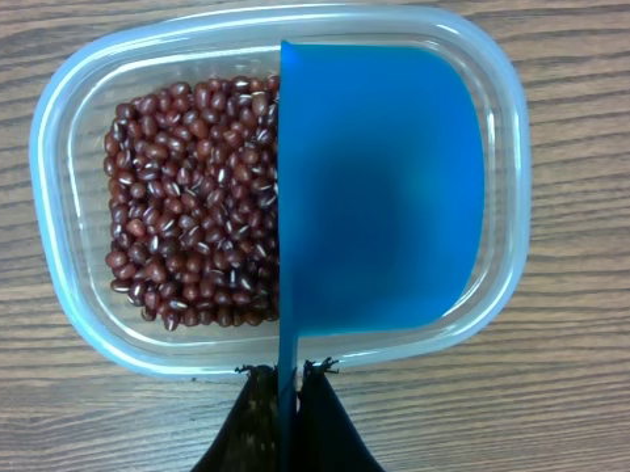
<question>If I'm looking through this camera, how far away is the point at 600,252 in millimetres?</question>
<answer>approx. 226 millimeters</answer>
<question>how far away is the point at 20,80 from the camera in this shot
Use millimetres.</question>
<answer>approx. 188 millimeters</answer>
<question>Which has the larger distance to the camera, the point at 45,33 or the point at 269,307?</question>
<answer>the point at 45,33</answer>
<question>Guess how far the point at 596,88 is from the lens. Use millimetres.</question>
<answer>approx. 210 millimeters</answer>
